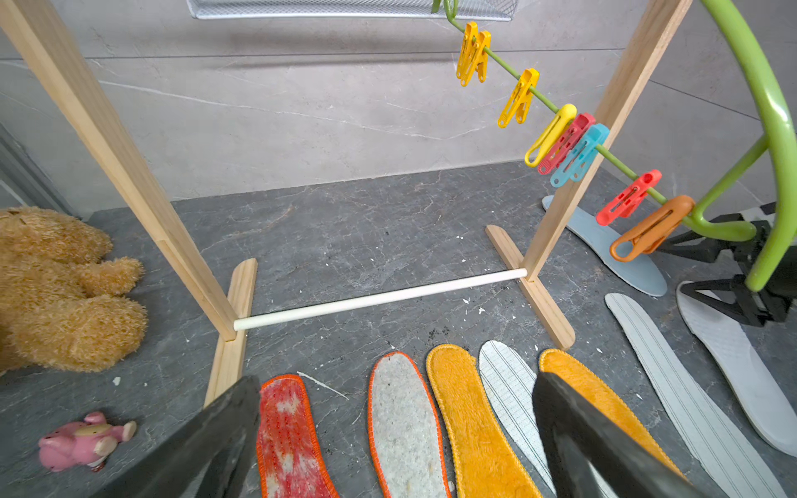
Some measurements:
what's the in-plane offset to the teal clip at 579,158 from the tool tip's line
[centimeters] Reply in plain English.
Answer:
Aligning the claw with the teal clip at 579,158 in the tool frame takes 16 centimetres to the right and 4 centimetres up.
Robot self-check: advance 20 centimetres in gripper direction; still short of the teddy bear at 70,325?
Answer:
no
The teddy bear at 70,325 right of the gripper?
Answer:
no
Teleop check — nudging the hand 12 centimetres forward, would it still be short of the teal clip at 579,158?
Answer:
yes
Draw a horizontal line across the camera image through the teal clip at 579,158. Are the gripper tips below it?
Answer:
Yes.
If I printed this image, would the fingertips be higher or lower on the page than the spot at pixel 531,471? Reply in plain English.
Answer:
The fingertips are higher in the image.
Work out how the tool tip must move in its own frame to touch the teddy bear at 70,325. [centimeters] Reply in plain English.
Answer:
Measured from the fingertips in gripper coordinates, the teddy bear at 70,325 lies 32 centimetres to the left, 11 centimetres down and 15 centimetres forward.
